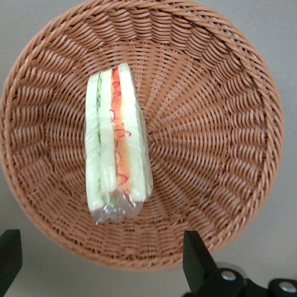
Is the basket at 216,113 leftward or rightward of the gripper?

I'd say right.

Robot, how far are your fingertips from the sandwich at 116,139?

9.5 centimeters.

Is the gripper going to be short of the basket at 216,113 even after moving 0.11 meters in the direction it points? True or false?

true

